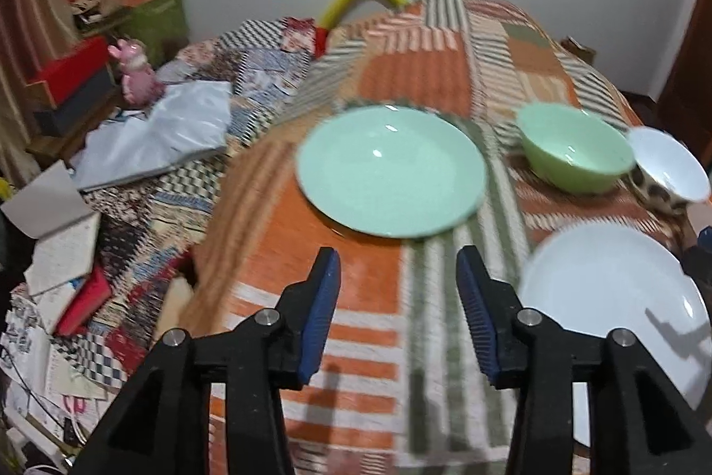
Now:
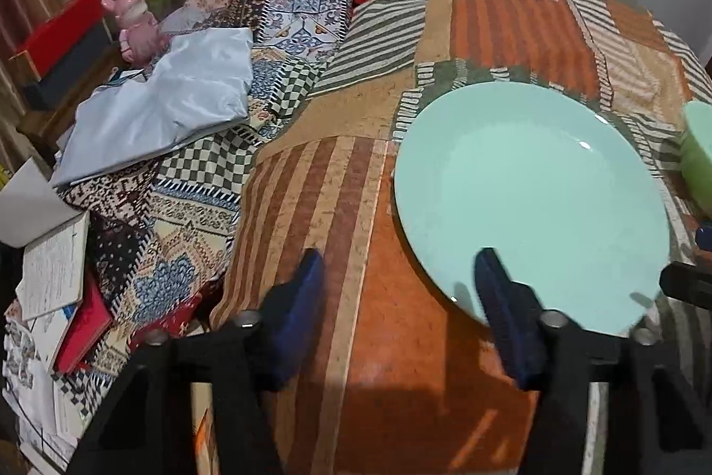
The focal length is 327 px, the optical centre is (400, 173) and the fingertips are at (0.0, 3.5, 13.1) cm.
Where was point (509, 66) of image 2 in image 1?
[398, 99]
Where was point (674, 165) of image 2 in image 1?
[519, 151]
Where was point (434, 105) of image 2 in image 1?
[335, 122]
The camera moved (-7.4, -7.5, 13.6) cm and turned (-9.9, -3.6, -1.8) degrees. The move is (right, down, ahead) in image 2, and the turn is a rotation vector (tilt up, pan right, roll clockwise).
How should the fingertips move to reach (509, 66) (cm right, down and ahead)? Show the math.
In image 1: (398, 99)
Lens distortion: too large to triangulate
Depth ≈ 27.6 cm
Right of the camera ≈ 10.0 cm
Down from the camera ≈ -9.7 cm
From the fingertips = (right, down, depth) - fingertips = (10.0, -9.7, 27.6) - (0.0, 3.5, 13.1) = (10.0, -13.2, 14.5) cm
Between the fingers? no
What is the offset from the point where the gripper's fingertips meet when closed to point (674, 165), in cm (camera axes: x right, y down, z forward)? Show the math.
In image 1: (519, 151)
Lens distortion: too large to triangulate
Depth ≈ 21.1 cm
Right of the camera ≈ 24.0 cm
Down from the camera ≈ -0.7 cm
From the fingertips = (right, down, depth) - fingertips = (24.0, -0.7, 21.1) - (0.0, 3.5, 13.1) = (24.0, -4.2, 8.0) cm
Between the fingers? no
